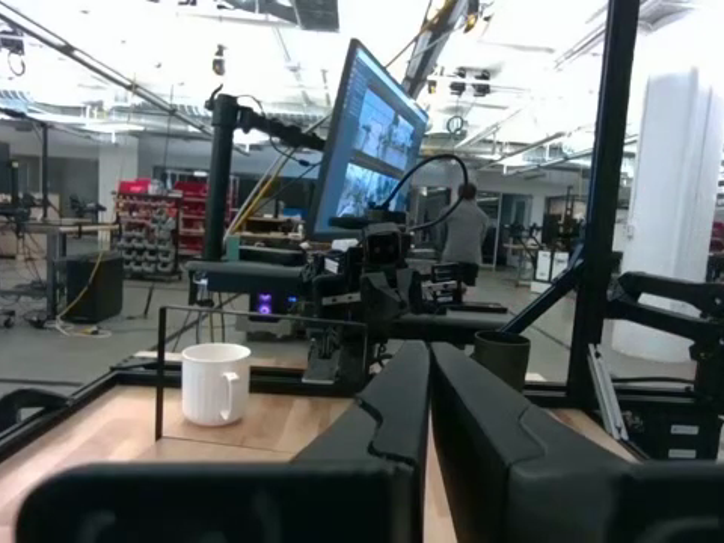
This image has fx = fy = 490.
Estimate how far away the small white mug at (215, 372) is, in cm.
62.6
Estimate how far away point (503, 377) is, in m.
0.67
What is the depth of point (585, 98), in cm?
505.4
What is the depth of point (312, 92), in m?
5.14
